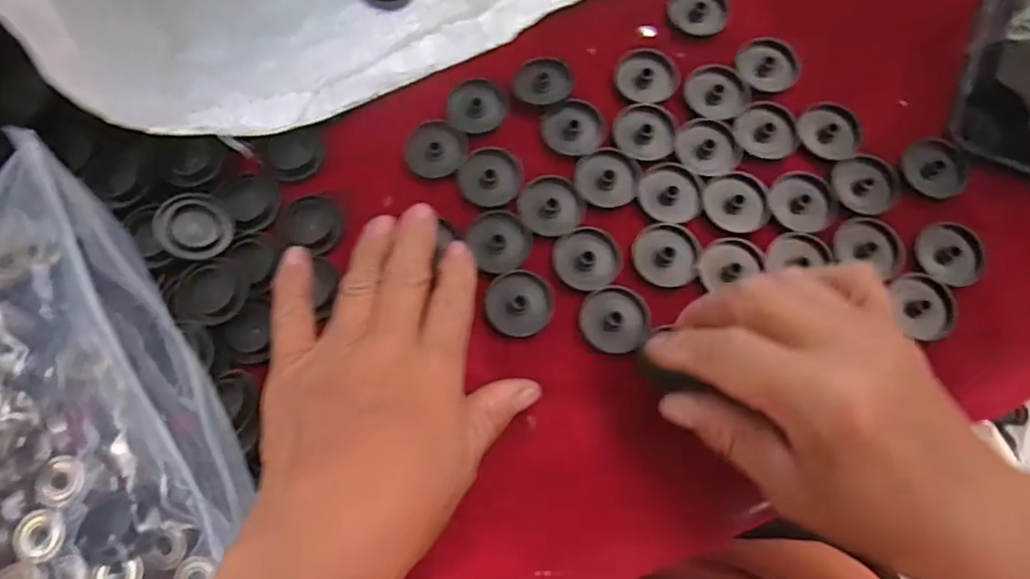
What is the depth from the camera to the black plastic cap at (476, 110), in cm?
32.4
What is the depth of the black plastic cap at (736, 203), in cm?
31.0
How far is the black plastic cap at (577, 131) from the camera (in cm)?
32.1
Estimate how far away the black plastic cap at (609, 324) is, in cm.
29.4
